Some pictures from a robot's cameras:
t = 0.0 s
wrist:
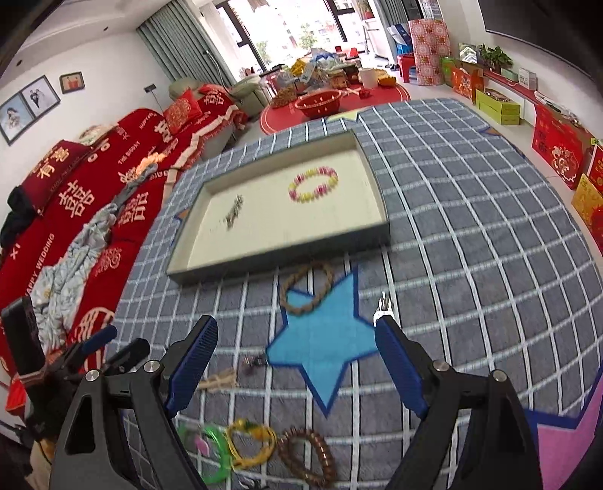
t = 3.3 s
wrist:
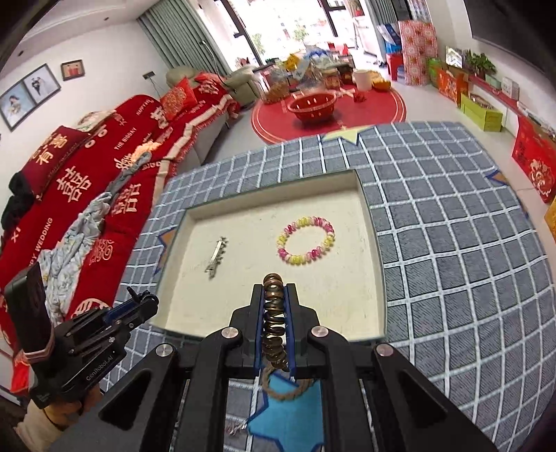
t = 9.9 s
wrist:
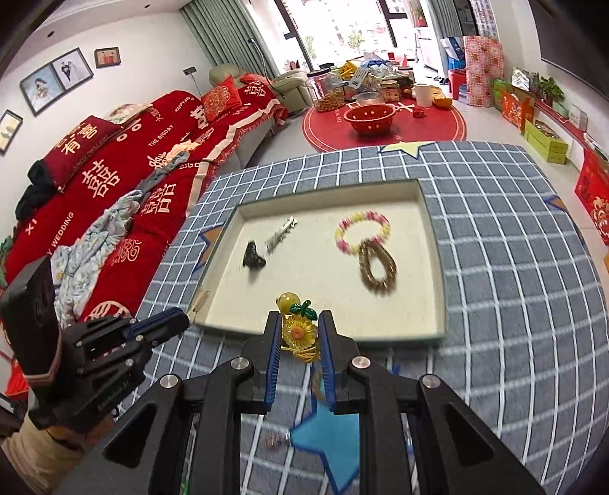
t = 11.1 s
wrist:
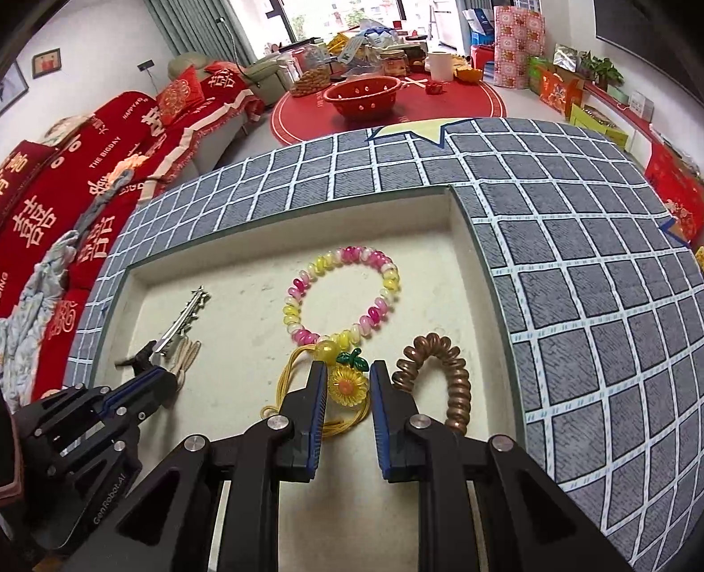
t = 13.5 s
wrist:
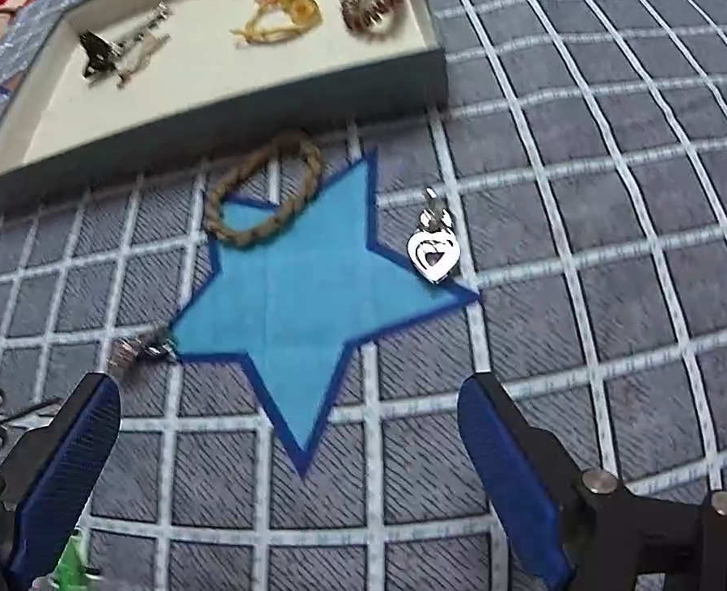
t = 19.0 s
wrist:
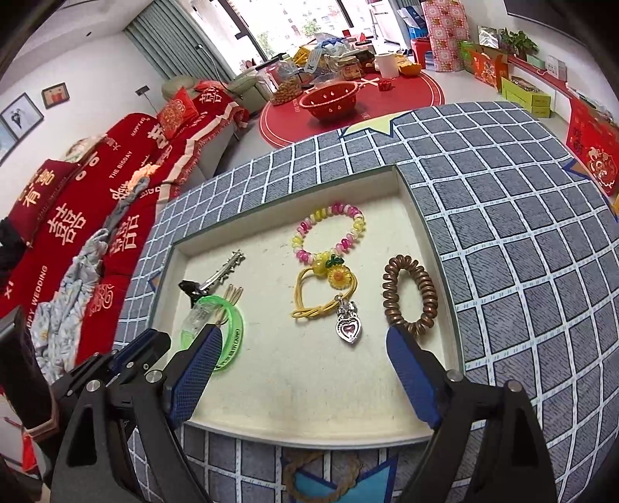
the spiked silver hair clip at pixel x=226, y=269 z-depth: 25 cm
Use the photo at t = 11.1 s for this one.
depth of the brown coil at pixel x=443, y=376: 12 cm
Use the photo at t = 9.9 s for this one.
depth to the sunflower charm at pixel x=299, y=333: 12 cm
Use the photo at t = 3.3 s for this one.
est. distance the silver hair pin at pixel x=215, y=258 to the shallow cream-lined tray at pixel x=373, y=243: 21 cm
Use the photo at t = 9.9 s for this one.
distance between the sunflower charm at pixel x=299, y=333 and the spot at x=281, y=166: 44 cm
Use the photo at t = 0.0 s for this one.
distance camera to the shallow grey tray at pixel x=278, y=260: 25 cm
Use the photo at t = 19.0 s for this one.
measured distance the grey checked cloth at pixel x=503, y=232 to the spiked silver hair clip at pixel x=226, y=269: 28 cm
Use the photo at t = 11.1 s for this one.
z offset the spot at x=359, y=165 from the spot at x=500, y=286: 9 cm
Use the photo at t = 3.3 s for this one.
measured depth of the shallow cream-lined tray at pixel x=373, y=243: 21 cm
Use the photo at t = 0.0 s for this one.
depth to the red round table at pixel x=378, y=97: 71 cm
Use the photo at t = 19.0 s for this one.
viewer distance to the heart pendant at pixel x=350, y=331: 16 cm
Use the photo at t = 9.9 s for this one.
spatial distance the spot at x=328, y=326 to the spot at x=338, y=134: 82 cm
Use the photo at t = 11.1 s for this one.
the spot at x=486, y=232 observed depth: 17 cm
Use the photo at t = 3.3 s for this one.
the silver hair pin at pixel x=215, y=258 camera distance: 30 cm
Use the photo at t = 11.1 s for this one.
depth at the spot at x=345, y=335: 14 cm
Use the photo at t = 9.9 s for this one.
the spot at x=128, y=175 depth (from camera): 118 cm
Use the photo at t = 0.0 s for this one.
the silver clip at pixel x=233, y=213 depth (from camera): 35 cm
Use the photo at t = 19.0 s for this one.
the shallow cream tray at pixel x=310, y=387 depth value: 16 cm
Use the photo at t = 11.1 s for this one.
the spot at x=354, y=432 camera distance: 12 cm
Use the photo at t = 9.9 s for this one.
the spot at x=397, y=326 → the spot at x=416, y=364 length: 4 cm
